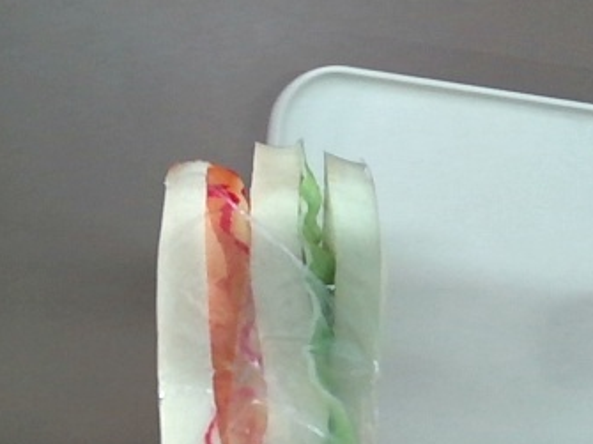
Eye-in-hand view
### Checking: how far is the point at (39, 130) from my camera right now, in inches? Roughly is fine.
15 inches

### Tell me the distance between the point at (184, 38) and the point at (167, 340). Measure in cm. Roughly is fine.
29 centimetres

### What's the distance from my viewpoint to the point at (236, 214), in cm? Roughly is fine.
12 centimetres

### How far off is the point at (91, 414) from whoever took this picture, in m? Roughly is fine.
0.40 metres

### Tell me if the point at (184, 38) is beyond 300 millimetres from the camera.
yes

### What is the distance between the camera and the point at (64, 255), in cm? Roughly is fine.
38 centimetres

